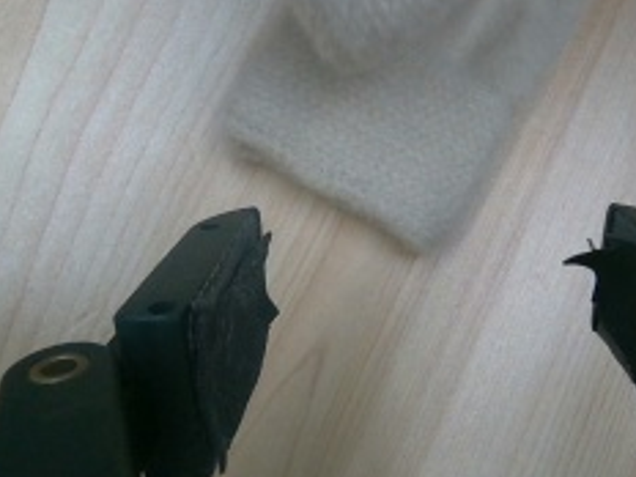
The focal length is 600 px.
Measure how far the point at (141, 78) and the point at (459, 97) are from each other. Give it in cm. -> Around 9.6 cm
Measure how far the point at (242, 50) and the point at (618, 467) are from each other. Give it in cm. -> Around 17.5 cm
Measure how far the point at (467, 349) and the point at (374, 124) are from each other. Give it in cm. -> Around 7.3 cm
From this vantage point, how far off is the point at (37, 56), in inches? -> Around 7.5 in
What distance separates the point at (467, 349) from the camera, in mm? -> Around 177 mm
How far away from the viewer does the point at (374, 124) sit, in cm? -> Around 17.1 cm
